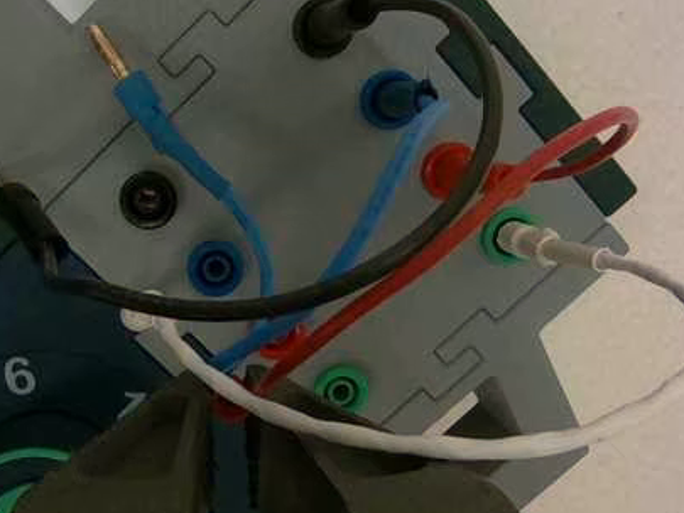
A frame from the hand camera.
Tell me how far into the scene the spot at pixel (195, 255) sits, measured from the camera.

Estimated at 16.7 cm.

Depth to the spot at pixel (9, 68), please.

About 15.1 cm.

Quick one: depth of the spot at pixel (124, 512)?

I'd estimate 7.4 cm.

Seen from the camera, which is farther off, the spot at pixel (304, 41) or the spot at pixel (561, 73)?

The spot at pixel (561, 73), it's more distant.

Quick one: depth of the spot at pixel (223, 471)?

About 18.2 cm from the camera.

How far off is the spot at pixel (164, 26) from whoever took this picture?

It's about 15.8 cm away.

